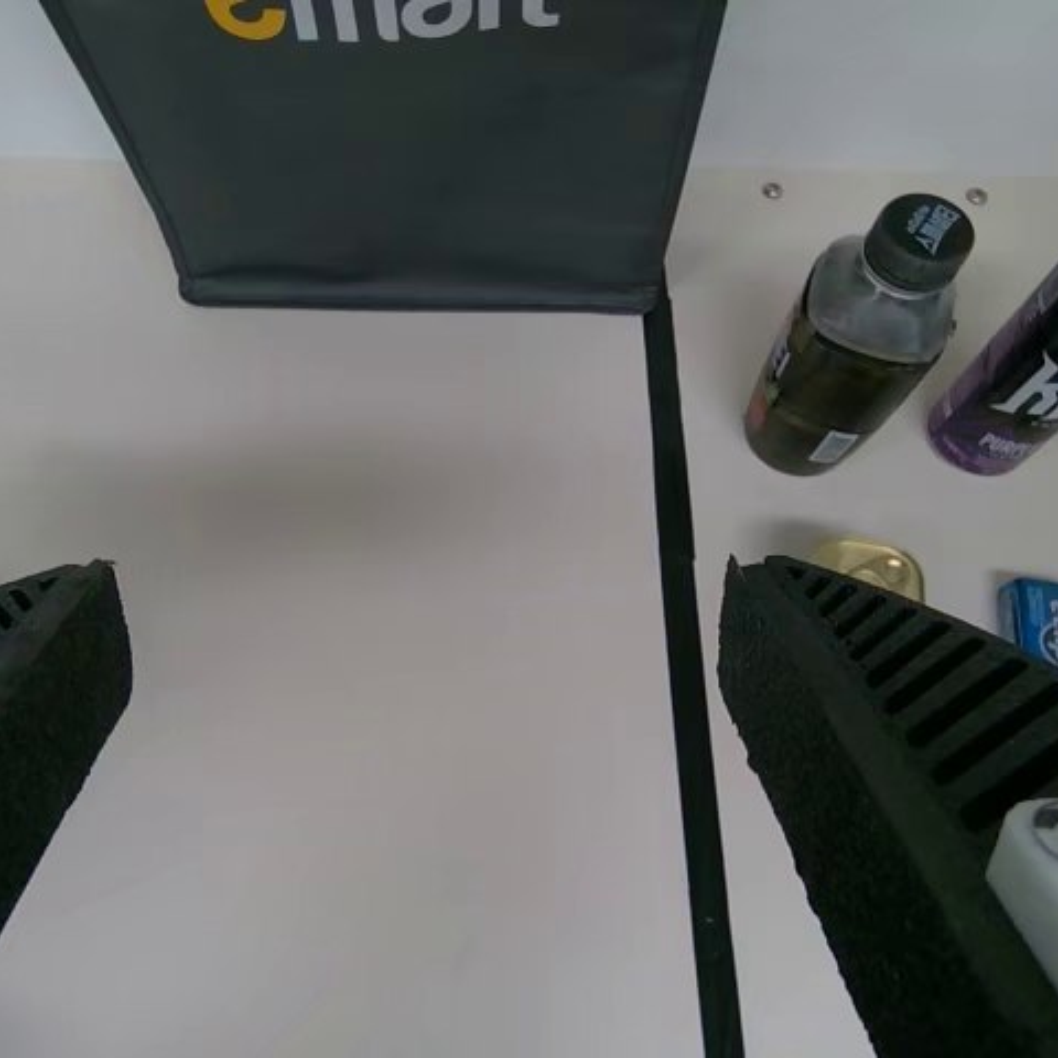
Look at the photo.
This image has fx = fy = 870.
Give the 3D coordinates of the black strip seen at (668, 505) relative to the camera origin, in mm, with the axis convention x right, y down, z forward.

(103, -12, 490)

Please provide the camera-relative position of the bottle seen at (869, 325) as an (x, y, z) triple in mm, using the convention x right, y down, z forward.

(171, -91, 385)

